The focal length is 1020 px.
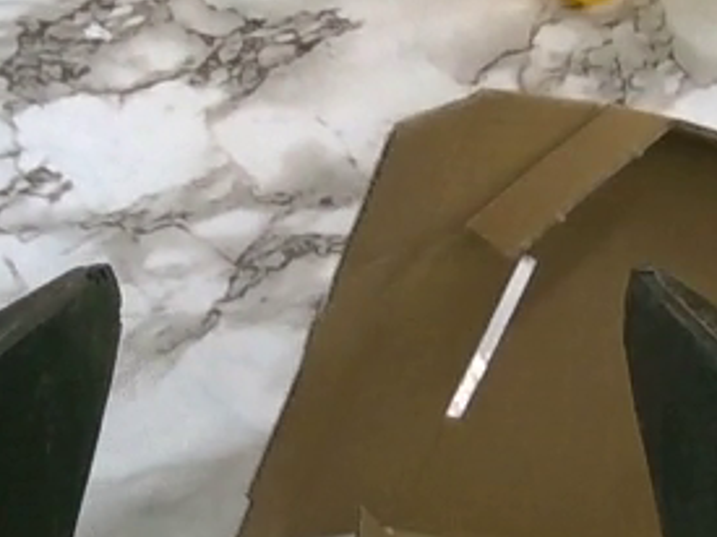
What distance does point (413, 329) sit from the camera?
0.23 metres

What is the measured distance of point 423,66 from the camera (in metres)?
0.36

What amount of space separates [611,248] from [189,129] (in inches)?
5.69

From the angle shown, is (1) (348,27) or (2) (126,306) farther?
(1) (348,27)

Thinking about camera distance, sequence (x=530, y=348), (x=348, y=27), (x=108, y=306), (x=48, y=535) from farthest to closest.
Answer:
(x=348, y=27) > (x=530, y=348) > (x=108, y=306) > (x=48, y=535)

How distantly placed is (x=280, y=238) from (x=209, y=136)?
4.0 centimetres

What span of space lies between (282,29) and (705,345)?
0.853 feet

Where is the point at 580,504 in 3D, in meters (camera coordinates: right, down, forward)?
(0.060, 0.063, 0.278)

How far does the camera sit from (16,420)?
117mm

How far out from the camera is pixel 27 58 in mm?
310

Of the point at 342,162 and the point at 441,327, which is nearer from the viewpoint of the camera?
the point at 441,327

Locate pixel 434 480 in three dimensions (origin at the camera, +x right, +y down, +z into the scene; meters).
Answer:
(0.020, 0.054, 0.269)

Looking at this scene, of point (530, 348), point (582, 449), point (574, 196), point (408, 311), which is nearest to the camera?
point (574, 196)

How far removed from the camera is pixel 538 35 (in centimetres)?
38.6

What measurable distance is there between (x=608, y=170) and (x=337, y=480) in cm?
10.8

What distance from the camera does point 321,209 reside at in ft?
1.04

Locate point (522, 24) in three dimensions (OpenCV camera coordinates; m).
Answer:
(0.064, -0.094, 0.386)

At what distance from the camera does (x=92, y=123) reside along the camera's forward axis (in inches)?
12.09

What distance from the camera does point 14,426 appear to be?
4.56 inches

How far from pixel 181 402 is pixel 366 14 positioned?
6.32 inches

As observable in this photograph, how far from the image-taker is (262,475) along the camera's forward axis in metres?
0.24

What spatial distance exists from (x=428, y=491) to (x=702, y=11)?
0.26m
